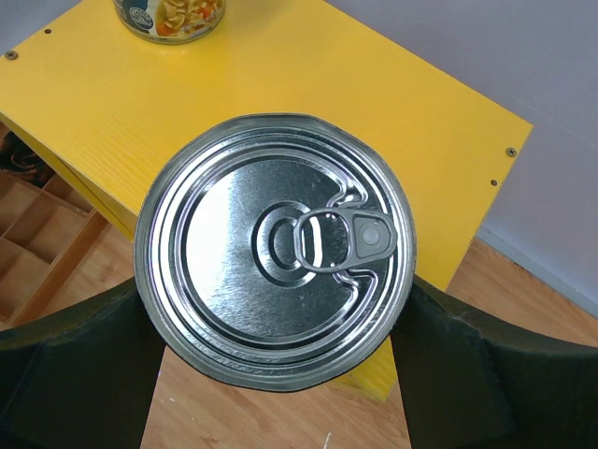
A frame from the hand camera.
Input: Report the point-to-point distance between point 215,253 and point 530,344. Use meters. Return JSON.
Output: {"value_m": 0.076}
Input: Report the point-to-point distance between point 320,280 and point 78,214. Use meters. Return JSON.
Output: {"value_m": 0.585}
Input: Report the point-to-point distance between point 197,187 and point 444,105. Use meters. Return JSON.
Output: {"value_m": 0.244}
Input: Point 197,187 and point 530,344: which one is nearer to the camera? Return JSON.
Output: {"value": "point 530,344"}
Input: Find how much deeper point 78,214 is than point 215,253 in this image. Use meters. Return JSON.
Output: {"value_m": 0.466}
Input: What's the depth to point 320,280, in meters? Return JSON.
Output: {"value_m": 0.101}
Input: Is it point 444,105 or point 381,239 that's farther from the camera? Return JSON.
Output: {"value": "point 444,105"}
